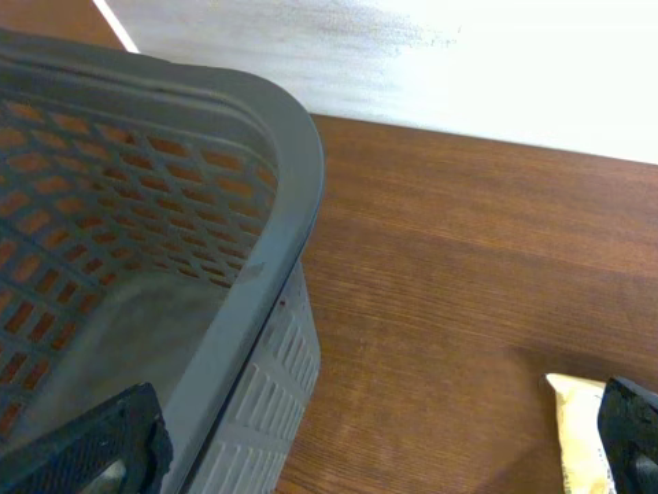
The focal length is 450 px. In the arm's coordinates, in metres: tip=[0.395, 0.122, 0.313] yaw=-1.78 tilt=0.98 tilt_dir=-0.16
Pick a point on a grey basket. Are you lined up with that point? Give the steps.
Grey basket: at (133, 165)
Spot straight below the gripper: (409, 481)
Error right in the image ≈ -0.174 m
Error up in the image ≈ 0.175 m
Image right, in the arm's axes = (cos(yaw), sin(yaw)) = (cos(-1.78), sin(-1.78)) = (-0.208, -0.978)
Image up, in the arm's axes = (-sin(yaw), cos(yaw)) = (0.978, -0.208)
Move = error right × image right + error up × image up = -0.174 × (-0.208, -0.978) + 0.175 × (0.978, -0.208) = (0.207, 0.134) m
New position = tip + move = (0.395, 0.122) + (0.207, 0.134) = (0.602, 0.256) m
Distance to move = √(0.207² + 0.134²) = 0.247 m
Lined up (within 0.02 m)? 0.247 ≥ 0.02, so no
